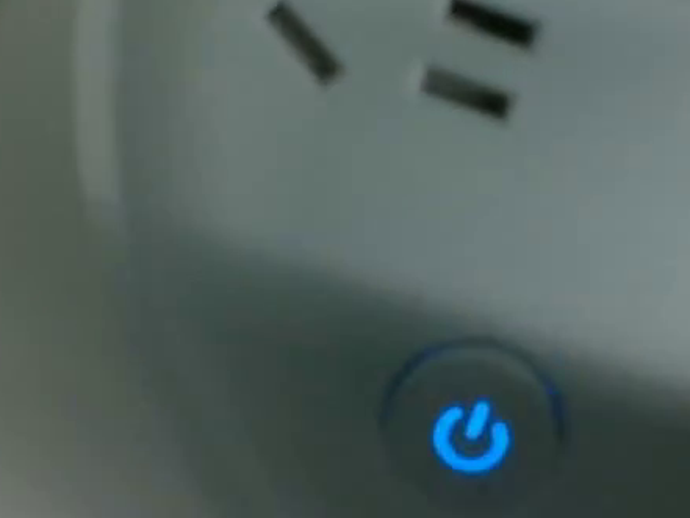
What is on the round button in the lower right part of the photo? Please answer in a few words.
A glowing blue symbol.
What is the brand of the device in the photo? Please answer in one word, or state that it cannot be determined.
Indeterminable.
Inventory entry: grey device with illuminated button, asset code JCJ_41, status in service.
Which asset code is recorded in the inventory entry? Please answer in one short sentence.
The recorded asset code is JCJ_41.
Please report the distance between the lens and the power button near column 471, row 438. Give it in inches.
The depth at the power button near column 471, row 438 is 4.9 inches.
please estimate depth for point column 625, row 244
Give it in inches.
Along the camera's viewing axis, point column 625, row 244 is 4.7 inches out.
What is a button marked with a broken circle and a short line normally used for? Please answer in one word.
Switching.
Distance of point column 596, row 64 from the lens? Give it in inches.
The image puts point column 596, row 64 at a depth of 4.5 inches.
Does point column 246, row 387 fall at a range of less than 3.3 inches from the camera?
no
